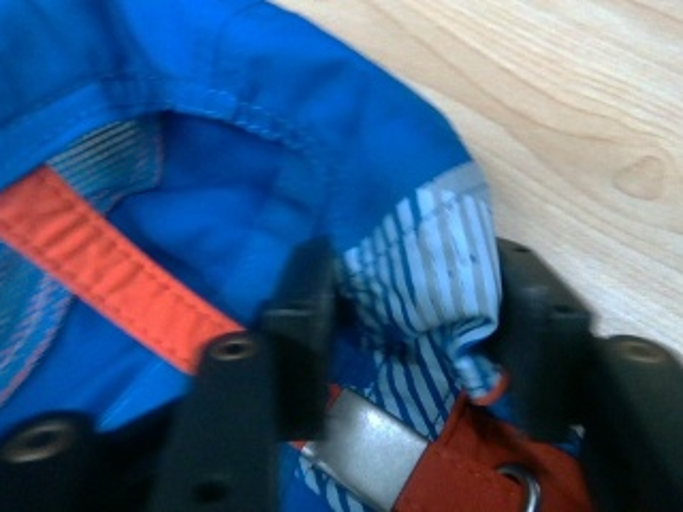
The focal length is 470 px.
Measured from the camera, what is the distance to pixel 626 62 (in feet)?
0.426

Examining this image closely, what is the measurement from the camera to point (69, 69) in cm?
9.0

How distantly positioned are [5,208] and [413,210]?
7.3 cm

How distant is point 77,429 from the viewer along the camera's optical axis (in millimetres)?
58

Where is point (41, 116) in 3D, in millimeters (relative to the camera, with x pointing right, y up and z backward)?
(-56, 26, -89)

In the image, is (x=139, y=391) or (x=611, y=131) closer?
(x=139, y=391)

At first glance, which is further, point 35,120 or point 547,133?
point 547,133

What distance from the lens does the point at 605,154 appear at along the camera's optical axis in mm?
121

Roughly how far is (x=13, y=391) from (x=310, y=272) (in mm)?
69

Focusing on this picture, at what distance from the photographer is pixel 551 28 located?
13.4cm

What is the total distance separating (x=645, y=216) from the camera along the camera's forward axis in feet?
0.379

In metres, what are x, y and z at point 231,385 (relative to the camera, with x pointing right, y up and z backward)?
(-0.015, -0.017, -0.062)

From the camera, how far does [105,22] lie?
9.1cm

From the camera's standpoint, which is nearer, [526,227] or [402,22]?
[526,227]

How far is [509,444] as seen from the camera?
0.084 metres

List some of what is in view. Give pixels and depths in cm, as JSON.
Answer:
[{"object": "orange strap", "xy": [88, 265], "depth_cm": 8.8}, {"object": "metal buckle", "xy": [370, 449], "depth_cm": 8.4}]

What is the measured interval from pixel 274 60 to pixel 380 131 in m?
0.026

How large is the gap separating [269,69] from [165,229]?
4.4 centimetres
